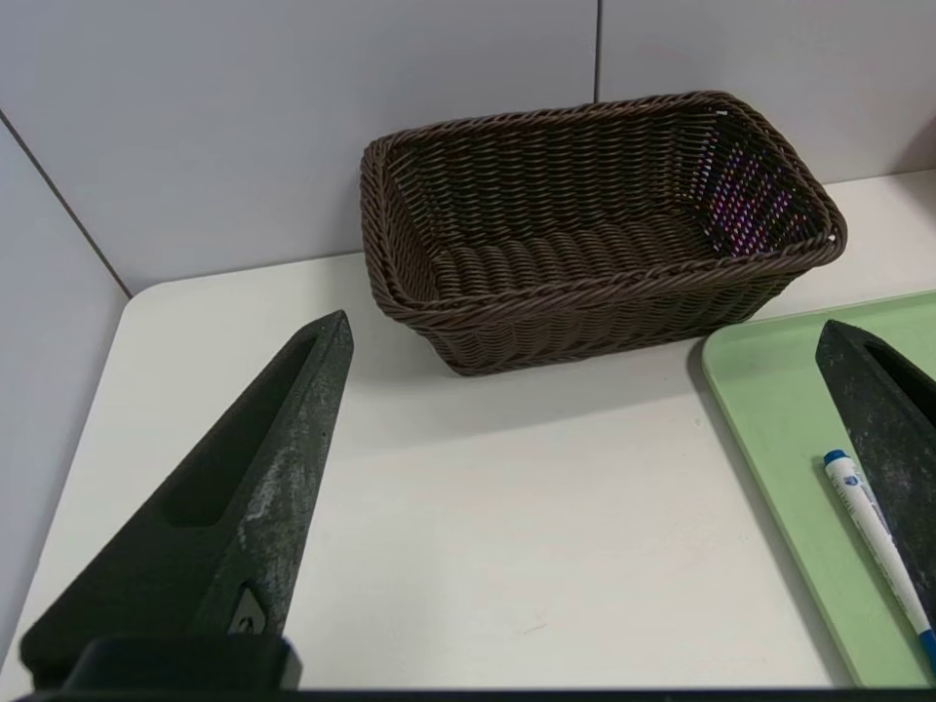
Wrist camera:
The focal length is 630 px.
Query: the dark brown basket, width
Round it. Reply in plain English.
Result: Close to 19 centimeters.
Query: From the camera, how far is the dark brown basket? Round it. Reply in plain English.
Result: Approximately 54 centimeters.
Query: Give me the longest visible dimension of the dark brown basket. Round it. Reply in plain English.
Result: Roughly 30 centimeters.
